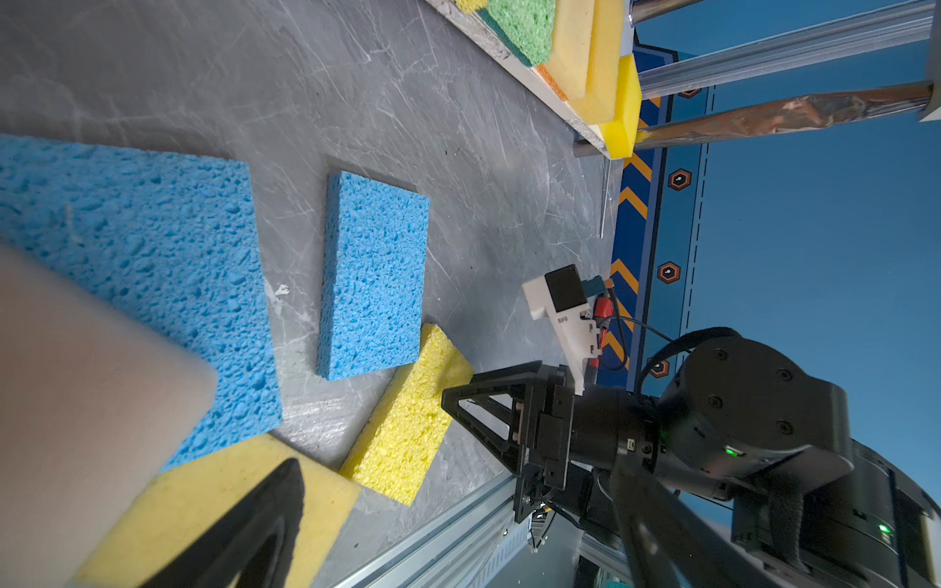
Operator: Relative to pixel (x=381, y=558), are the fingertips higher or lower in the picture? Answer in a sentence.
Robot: The fingertips are higher in the picture.
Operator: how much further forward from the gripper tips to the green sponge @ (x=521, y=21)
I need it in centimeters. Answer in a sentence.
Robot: Ignoring sideways offset, the green sponge @ (x=521, y=21) is ahead of the fingertips along the gripper's axis by 18.9 centimeters.
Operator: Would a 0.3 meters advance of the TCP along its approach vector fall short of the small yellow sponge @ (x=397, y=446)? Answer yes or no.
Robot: no
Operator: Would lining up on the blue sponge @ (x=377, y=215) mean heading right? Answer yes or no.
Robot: no
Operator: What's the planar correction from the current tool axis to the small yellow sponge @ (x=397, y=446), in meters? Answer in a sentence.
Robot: The alignment correction needed for the small yellow sponge @ (x=397, y=446) in the gripper's frame is 0.045 meters left and 0.127 meters down.
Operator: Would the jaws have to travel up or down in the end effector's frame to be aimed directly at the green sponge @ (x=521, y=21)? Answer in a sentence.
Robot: In the end effector's frame, pointing straight at the green sponge @ (x=521, y=21) requires the gripper to move up.
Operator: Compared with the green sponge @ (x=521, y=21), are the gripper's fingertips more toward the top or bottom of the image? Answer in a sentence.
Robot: The gripper's fingertips are closer to the bottom edge than the green sponge @ (x=521, y=21).
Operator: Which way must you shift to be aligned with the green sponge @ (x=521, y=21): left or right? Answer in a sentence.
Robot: Relative to the end effector, the green sponge @ (x=521, y=21) falls on the right.
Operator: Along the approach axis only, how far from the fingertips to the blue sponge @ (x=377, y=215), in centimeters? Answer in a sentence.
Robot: Depth-wise, along the approach, the blue sponge @ (x=377, y=215) lies in front of the fingers by 15.4 centimeters.
